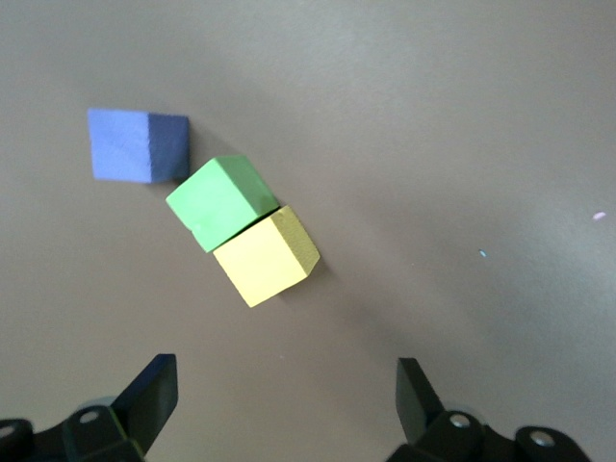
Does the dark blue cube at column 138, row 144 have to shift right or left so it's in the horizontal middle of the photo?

right

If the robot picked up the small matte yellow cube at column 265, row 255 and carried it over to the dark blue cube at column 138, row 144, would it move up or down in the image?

up

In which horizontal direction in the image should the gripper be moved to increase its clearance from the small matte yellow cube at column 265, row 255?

right

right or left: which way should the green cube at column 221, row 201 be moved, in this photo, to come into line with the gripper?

right

